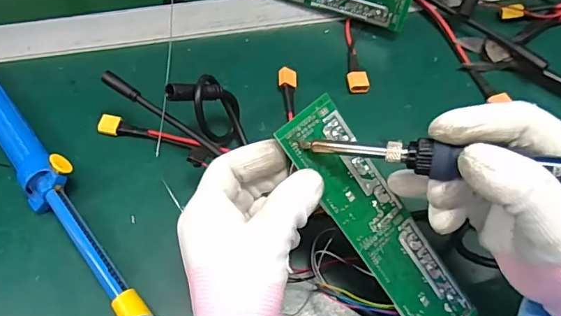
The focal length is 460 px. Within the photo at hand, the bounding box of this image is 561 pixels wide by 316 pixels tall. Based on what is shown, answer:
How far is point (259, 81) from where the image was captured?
41.9 cm

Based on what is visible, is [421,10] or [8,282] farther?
[421,10]

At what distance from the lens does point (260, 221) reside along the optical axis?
255 mm

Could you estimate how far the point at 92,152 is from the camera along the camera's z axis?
371mm

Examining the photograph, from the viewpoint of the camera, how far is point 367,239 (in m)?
0.29

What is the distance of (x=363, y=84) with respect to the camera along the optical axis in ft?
1.35

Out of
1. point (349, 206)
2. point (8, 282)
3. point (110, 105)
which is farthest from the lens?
point (110, 105)

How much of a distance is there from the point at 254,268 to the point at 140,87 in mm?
248

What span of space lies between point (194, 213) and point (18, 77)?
0.863 feet

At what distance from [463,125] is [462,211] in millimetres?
51

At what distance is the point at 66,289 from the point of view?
0.32 meters

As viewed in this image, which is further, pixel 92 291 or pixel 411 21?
pixel 411 21

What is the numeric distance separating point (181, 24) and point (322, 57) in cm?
14.1

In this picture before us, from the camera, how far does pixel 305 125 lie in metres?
0.28

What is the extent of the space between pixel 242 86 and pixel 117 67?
4.81 inches

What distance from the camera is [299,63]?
0.43 meters

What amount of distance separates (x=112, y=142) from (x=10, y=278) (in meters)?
0.13

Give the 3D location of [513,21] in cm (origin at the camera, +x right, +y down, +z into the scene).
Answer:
(21.5, -12.6, 46.3)

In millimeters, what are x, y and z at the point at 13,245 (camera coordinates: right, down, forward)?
(-204, 67, 331)

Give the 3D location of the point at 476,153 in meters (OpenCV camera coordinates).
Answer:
(0.093, -0.002, 0.232)

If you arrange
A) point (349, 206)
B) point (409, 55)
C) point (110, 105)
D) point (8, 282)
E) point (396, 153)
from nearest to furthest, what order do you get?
point (396, 153) → point (349, 206) → point (8, 282) → point (110, 105) → point (409, 55)

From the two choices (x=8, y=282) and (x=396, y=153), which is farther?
(x=8, y=282)

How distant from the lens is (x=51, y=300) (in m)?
0.32
